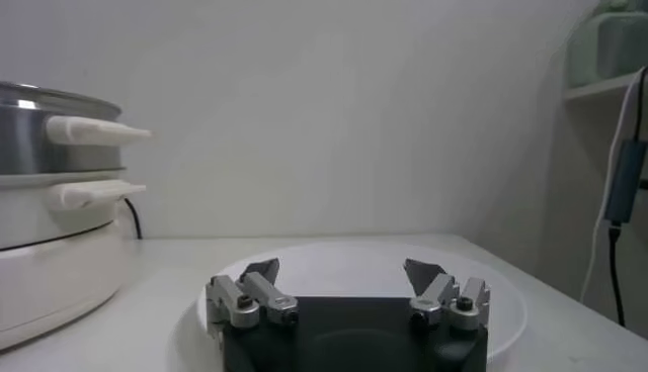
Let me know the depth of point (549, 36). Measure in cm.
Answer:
68.9 cm.
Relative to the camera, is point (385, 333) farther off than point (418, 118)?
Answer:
No.
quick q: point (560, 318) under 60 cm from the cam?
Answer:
Yes.
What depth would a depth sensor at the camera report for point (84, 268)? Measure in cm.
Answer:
34.3 cm.
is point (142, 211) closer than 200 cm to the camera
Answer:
Yes.
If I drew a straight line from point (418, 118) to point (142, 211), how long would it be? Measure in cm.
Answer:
60.7 cm.
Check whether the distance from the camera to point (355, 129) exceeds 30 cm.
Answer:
Yes.
